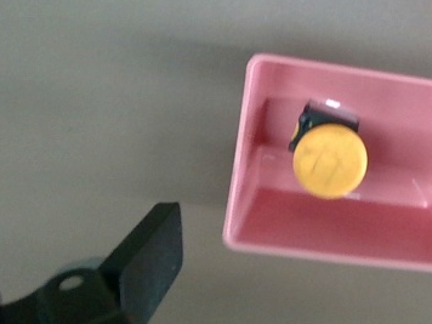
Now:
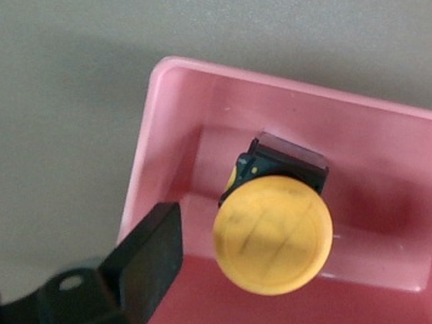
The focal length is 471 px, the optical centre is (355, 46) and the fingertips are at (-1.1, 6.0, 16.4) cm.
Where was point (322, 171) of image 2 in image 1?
[354, 124]
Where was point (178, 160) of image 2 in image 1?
[258, 122]
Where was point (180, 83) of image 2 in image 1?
[260, 70]
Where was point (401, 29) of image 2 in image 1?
[404, 19]
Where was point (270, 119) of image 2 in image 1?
[315, 90]
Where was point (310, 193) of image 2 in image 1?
[352, 134]
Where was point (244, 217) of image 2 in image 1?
[313, 150]
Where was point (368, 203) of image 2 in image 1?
[387, 144]
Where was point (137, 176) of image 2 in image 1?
[242, 133]
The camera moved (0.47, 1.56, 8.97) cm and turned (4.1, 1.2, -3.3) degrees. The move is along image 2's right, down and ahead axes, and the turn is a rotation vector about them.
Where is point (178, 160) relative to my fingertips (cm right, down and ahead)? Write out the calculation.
Match in image 1: (258, 122)
Lens distortion: small
Corrected for the turn = (258, 122) rotated by (-4.1, -1.2, 3.3) degrees = (241, 151)
Parallax in x = 241 - 178 = 63 px
Pixels from centre = 241 - 355 = -114 px
Depth = (focal length * move right - pixels from centre * move ahead) / parallax = (471 * 0.47 - (-114) * 8.97) / 63 = (221.37 - (-1022.58)) / 63 = 1243.95 / 63 = 19.7 cm
Right of the camera = (x - centre x) * depth / focal length = (178 - 355) * 19.7 / 471 = -7.4 cm
Down from the camera = (y - centre y) * depth / focal length = (160 - 46) * 19.7 / 471 = 4.8 cm
Offset = (right, down, depth) - fingertips = (-7.4, 4.8, 19.7) - (-1.1, 6.0, 16.4) = (-6.3, -1.2, 3.3) cm
If I closed now, would that point be between the fingertips? no
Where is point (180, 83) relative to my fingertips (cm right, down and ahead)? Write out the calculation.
Match in image 1: (260, 70)
Lens distortion: small
Corrected for the turn = (260, 70) rotated by (-4.1, -1.2, 3.3) degrees = (247, 98)
Parallax in x = 247 - 180 = 67 px
Pixels from centre = 247 - 355 = -108 px
Depth = (focal length * move right - pixels from centre * move ahead) / parallax = (471 * 0.47 - (-108) * 8.97) / 67 = (221.37 - (-968.76)) / 67 = 1190.13 / 67 = 17.8 cm
Right of the camera = (x - centre x) * depth / focal length = (180 - 355) * 17.8 / 471 = -6.6 cm
Down from the camera = (y - centre y) * depth / focal length = (83 - 46) * 17.8 / 471 = 1.4 cm
Offset = (right, down, depth) - fingertips = (-6.6, 1.4, 17.8) - (-1.1, 6.0, 16.4) = (-5.5, -4.6, 1.4) cm
If I closed now, would that point be between the fingertips? no
